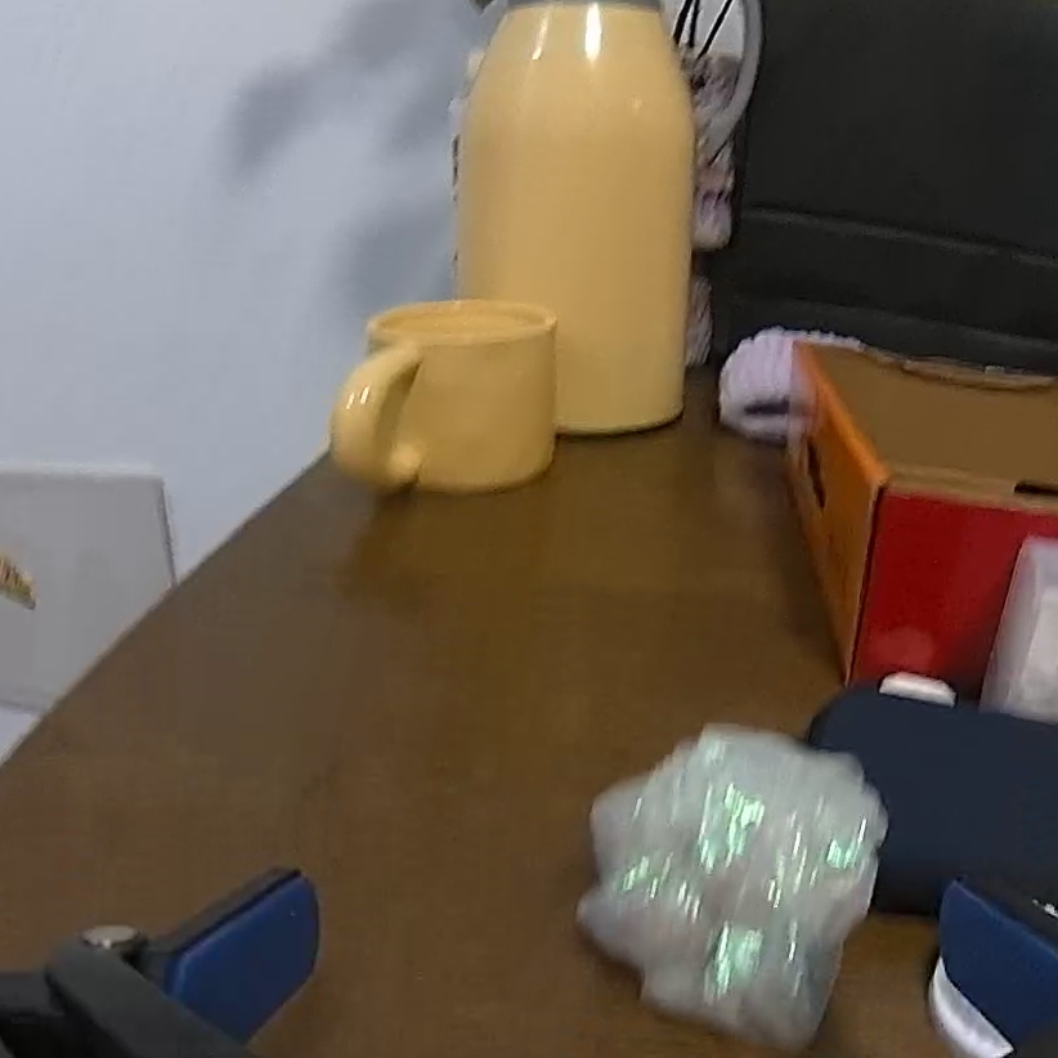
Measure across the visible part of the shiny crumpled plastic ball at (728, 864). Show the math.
Real size ≈ 6.1 cm
Endpoints: (678, 1017), (773, 732)
Size in the image = sqrt((773 - 678)^2 + (1017 - 732)^2) = 300 px
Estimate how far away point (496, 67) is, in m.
0.444
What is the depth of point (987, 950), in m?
0.121
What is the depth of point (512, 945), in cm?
21.1
